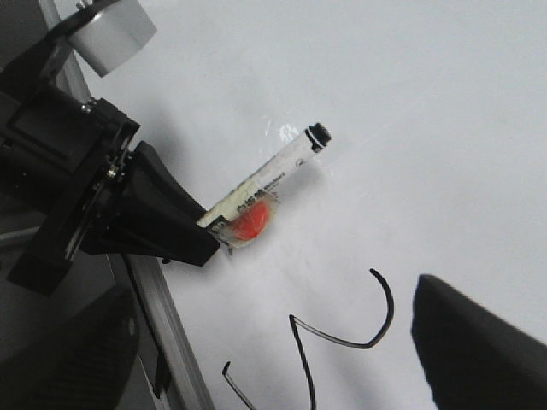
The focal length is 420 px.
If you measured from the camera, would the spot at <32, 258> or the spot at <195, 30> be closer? the spot at <32, 258>
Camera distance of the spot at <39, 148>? 20.1 centimetres
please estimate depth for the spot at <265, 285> 28.3 centimetres
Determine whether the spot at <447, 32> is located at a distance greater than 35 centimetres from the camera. nope
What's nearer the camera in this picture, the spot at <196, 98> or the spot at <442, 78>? the spot at <442, 78>
